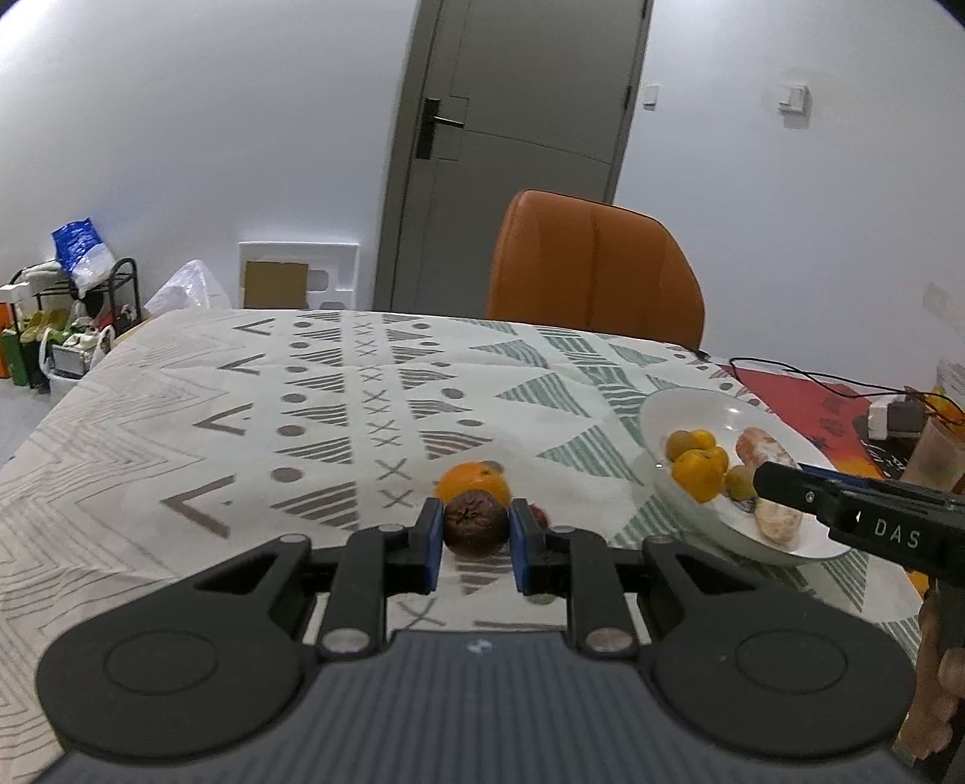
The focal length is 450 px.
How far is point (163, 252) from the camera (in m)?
1.346
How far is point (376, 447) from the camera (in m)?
0.277
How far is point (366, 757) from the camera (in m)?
0.037
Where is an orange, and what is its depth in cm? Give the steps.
Location: (464, 477)
Endpoints: (438, 481), (507, 485)
Size in the image = √((507 − 438)² + (485 − 481)²) = 69 px
Physical size ≈ 3.7 cm
Depth = focal length × physical size / size in the image = 450 × 3.7 / 69 = 24.1 cm
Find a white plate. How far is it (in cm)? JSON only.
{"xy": [671, 409], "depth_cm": 34.8}
